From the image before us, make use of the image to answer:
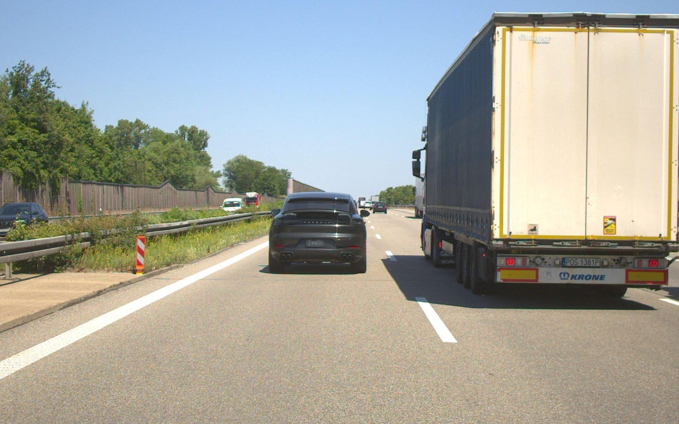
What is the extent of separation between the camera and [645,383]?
1006 centimetres

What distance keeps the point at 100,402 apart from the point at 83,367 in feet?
5.57

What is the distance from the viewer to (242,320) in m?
14.8

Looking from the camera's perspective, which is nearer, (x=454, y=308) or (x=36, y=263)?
(x=454, y=308)

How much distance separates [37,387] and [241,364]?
2.06m

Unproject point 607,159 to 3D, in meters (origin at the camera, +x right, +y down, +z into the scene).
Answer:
(3.36, -0.65, 15.30)

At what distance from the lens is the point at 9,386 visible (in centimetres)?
956

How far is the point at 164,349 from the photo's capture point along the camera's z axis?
39.6 feet

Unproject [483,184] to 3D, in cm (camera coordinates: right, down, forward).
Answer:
(224, -42, 1903)

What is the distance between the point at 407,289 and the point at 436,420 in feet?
39.1

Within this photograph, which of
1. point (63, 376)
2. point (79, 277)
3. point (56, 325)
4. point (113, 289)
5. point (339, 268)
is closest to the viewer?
point (63, 376)

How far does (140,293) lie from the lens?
18678 millimetres

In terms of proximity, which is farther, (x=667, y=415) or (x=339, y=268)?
(x=339, y=268)

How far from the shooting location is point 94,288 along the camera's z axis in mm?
18327

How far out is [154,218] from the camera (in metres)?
30.1

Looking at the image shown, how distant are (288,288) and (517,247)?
225 inches

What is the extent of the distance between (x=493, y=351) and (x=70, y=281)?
30.8ft

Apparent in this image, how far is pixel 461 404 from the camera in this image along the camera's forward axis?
8.96 meters

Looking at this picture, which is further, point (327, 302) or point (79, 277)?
point (79, 277)

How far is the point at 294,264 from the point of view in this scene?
74.4ft

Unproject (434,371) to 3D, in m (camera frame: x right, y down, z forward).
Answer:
(0.83, 1.38, 10.60)

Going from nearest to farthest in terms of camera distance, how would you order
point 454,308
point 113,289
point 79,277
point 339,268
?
point 454,308 → point 113,289 → point 79,277 → point 339,268

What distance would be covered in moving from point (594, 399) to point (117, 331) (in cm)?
607
